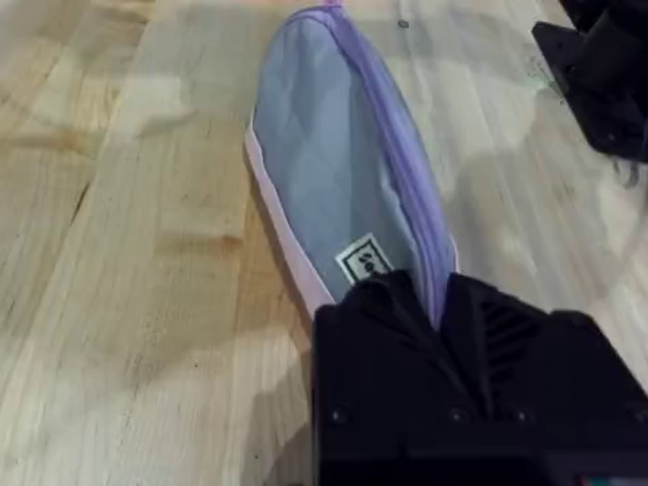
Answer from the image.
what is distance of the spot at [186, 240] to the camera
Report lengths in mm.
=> 267mm
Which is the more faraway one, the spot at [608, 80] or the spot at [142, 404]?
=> the spot at [608, 80]
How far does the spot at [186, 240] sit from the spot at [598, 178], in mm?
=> 335mm
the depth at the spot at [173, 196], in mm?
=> 284mm
